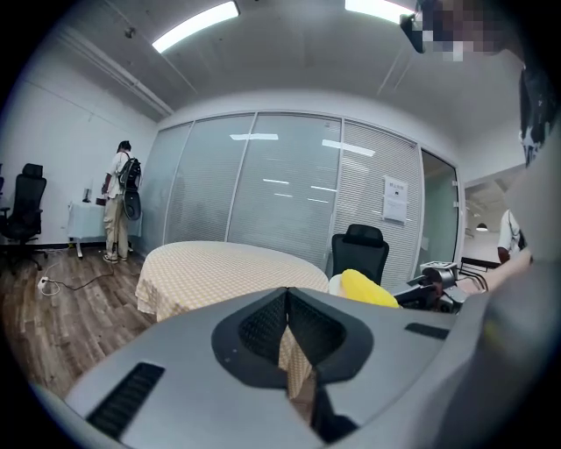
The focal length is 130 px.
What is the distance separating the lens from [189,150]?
155.1 cm

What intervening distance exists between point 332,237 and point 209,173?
5.229 feet

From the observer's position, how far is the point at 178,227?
152.7 cm

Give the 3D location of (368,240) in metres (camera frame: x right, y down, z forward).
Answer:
(0.735, 0.139, 0.996)

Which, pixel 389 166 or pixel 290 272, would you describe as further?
pixel 389 166

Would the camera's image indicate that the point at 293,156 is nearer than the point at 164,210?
Yes

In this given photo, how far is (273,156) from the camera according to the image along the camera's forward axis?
1.373 m

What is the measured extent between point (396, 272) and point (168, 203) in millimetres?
3059

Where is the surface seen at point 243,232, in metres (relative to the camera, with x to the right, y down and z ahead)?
(-0.414, 0.092, 1.392)

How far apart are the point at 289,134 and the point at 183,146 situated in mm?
1605

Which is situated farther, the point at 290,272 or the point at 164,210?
the point at 164,210

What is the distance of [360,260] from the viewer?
101.2 centimetres

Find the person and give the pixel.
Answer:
(116, 204)

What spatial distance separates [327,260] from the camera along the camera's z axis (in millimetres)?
1256

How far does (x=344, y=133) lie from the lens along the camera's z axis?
1.272m

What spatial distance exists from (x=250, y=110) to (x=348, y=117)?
1.262 meters

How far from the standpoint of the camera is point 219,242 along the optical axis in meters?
1.093

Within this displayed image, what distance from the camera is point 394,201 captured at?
1.173 meters
